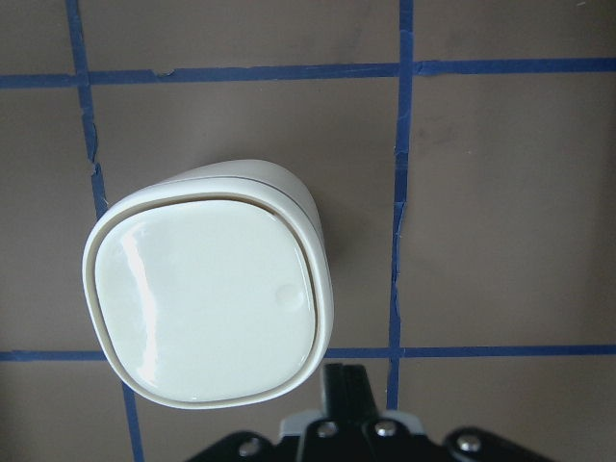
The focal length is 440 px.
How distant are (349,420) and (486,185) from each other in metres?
0.279

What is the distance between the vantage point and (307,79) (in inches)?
13.07

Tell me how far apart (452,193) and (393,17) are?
0.459ft

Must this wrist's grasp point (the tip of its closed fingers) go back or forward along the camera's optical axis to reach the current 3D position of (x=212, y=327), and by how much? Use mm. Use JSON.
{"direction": "forward", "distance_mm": 78}

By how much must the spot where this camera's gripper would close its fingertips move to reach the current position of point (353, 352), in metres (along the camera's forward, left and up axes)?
(0.237, -0.025, -0.051)

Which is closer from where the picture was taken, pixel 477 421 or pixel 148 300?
pixel 148 300

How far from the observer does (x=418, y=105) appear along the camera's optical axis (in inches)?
13.25

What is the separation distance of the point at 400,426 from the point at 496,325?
0.307 metres

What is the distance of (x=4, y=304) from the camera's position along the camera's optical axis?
15.24 inches

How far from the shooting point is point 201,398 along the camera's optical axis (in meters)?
0.250

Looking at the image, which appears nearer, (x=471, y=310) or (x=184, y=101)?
(x=184, y=101)

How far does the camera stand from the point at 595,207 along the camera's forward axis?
35.7 cm

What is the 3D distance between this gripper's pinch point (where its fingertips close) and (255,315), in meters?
0.088

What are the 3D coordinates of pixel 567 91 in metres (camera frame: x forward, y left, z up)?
(0.332, -0.190, 0.102)

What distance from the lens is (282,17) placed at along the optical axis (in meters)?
0.320

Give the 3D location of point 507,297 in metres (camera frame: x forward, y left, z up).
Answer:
(0.380, -0.166, -0.060)

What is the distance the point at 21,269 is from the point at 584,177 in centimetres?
46.9

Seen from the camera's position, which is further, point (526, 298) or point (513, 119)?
point (526, 298)

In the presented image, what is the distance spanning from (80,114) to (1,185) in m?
0.091

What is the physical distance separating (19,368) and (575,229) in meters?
0.502

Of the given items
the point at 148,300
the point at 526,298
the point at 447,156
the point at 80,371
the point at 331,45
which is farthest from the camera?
the point at 80,371

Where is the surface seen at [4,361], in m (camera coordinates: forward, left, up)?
(0.404, 0.283, -0.122)

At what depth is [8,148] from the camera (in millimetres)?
347

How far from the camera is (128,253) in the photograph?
0.226m

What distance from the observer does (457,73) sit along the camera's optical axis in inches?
12.99

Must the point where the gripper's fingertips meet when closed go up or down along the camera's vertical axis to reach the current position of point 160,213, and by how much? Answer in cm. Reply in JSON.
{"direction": "up", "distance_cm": 6.7}

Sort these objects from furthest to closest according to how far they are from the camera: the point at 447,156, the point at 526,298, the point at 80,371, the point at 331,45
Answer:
the point at 80,371, the point at 526,298, the point at 447,156, the point at 331,45
